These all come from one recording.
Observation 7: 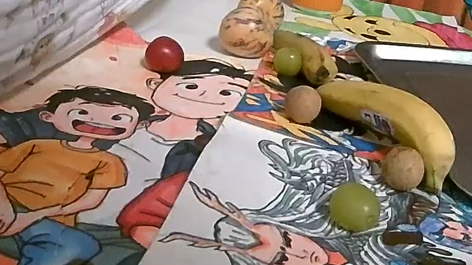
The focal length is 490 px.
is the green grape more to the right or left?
right
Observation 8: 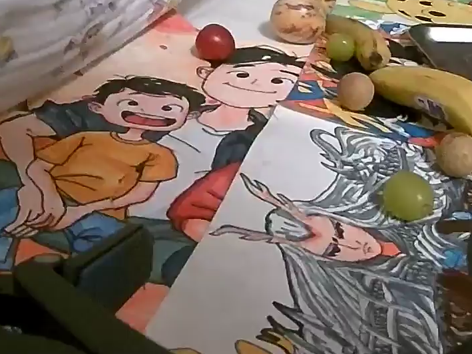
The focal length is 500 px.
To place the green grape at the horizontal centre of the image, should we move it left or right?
left
